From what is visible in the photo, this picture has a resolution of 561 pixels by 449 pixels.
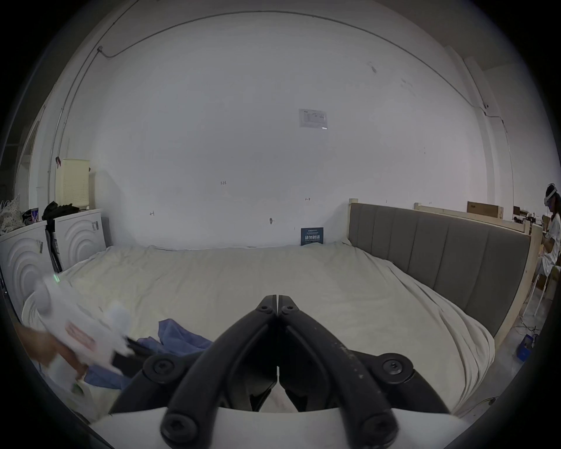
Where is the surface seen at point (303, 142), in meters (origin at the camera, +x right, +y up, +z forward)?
(0.169, 0.610, 1.120)

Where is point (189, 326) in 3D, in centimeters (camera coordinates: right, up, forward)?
(-25.9, -28.7, 36.6)

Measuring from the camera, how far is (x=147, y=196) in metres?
1.05

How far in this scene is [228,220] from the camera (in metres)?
1.16

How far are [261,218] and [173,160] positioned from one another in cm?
82.7

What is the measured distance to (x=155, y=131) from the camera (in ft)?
3.16

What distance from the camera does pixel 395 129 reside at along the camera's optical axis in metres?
1.16

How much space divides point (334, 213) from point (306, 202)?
0.810 ft

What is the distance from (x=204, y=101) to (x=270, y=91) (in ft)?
1.73

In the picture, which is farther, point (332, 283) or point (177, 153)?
point (177, 153)

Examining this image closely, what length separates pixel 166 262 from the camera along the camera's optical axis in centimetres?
79.2

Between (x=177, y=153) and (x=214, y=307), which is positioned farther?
(x=177, y=153)

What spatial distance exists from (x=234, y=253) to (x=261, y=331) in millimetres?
967

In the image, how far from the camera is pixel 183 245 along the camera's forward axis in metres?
1.14

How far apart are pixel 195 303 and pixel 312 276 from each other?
478mm

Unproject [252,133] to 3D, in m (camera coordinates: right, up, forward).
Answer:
(-0.205, 0.658, 1.072)

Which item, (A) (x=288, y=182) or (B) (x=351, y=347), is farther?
(A) (x=288, y=182)

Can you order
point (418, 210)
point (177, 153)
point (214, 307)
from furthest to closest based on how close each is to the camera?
point (177, 153) → point (418, 210) → point (214, 307)

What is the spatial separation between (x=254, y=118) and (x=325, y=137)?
0.56m

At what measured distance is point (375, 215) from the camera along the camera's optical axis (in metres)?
0.83

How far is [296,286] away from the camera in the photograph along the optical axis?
0.61 m

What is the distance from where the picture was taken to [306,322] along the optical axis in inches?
2.88

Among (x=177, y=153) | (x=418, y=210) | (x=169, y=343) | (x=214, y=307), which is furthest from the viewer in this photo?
(x=177, y=153)
